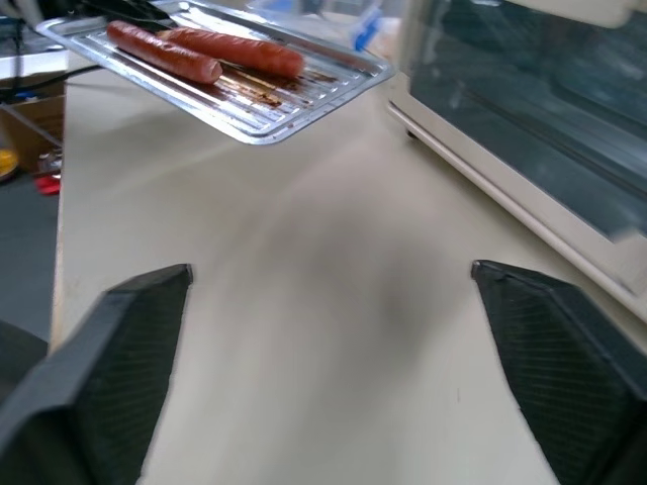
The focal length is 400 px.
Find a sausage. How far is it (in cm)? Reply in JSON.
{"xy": [185, 63], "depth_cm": 24.8}
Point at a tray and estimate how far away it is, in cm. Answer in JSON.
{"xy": [279, 101], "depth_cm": 23.9}
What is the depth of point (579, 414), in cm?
6.4
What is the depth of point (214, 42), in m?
0.269
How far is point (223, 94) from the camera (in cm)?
24.2
